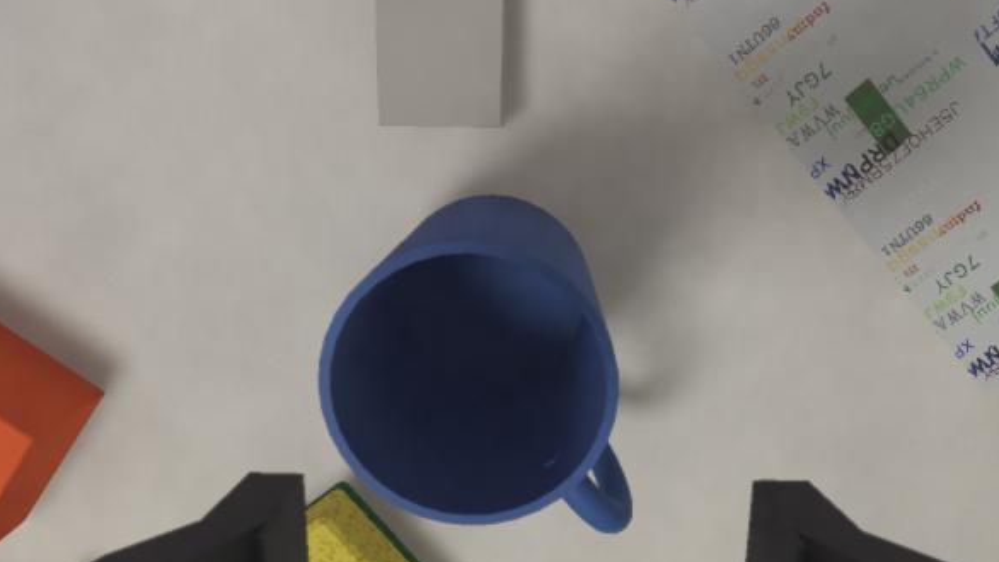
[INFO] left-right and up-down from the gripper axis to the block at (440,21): 2.7 centimetres to the left and 11.0 centimetres up
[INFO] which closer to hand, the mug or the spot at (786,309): the mug
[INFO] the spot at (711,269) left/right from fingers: 7.2 centimetres to the right
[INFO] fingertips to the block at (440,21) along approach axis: 13.0 centimetres
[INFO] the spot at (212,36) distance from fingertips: 21.9 centimetres
